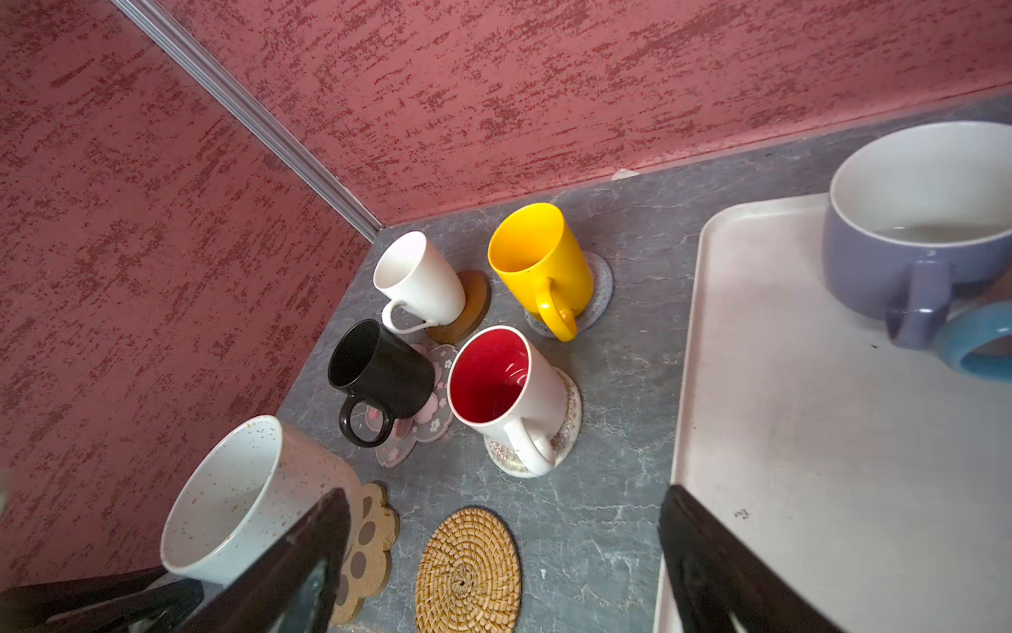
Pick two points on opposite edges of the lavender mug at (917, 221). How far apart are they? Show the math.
Physical size ≈ 12.8 cm
Edges: (917, 126), (917, 348)
Size in the image = 348 − 126 = 222 px
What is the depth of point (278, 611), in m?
0.067
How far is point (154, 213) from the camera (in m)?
0.539
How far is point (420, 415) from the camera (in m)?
0.434
